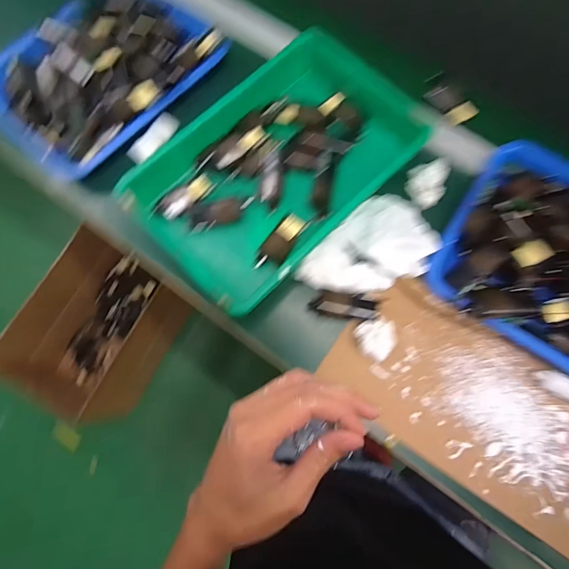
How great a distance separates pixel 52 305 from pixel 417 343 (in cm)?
105.4

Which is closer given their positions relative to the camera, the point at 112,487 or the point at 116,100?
the point at 116,100

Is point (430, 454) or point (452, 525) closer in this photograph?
point (430, 454)

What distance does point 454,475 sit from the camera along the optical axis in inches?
16.05

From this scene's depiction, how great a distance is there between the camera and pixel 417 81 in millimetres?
1217

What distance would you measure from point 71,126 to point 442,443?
67.5 cm

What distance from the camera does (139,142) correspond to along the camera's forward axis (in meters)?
0.53

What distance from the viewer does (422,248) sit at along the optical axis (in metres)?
0.45

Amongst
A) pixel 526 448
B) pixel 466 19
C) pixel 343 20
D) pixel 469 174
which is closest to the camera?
pixel 526 448

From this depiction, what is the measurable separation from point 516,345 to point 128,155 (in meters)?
0.62

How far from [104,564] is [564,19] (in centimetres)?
195.9

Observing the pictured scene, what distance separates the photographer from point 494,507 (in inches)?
15.49

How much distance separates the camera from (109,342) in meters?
1.16

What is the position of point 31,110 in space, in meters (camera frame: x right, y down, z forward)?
(-0.371, -0.254, 0.499)

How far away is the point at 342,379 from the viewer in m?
0.44

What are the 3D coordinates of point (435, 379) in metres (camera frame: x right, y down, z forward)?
(0.194, 0.122, 0.437)

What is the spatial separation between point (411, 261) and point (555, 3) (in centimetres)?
91.4

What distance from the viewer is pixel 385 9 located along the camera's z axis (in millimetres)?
1200

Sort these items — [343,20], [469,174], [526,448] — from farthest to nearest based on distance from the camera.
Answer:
[343,20], [469,174], [526,448]

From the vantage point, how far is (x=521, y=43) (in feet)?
3.01

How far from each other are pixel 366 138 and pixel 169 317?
34.61 inches

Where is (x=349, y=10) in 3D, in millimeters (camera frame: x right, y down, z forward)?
(243, -1020, 1266)

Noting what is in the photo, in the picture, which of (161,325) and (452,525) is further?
(161,325)
